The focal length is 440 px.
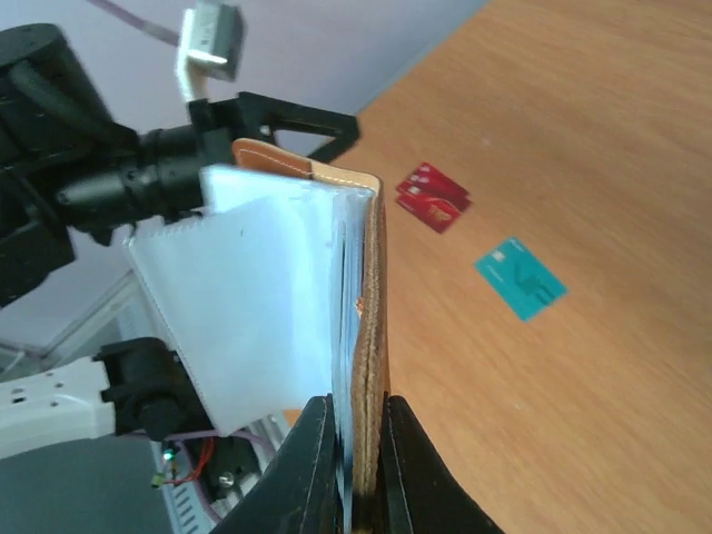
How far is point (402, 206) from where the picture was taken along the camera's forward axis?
55.0 cm

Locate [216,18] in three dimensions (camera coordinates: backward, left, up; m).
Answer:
(-0.253, 0.080, 0.143)

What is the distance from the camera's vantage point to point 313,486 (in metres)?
0.061

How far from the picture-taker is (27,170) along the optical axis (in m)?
0.243

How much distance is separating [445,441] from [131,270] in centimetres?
57.0

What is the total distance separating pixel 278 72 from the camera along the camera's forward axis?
2.102 ft

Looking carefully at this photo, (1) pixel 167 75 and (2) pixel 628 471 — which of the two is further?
(1) pixel 167 75

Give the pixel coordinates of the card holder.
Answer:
(334, 278)

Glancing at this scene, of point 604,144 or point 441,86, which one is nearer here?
point 604,144

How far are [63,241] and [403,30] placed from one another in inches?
24.54

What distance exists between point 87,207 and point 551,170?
1.468 ft

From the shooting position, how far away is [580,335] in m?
0.398

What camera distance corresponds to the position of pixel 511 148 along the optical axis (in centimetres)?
52.0

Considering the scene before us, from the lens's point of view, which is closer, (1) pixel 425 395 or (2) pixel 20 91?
(2) pixel 20 91

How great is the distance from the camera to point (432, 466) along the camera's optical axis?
63 millimetres

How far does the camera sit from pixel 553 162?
0.488 meters

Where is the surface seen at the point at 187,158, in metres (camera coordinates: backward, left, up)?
(-0.264, 0.100, 0.064)

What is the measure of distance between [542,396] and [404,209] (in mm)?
265
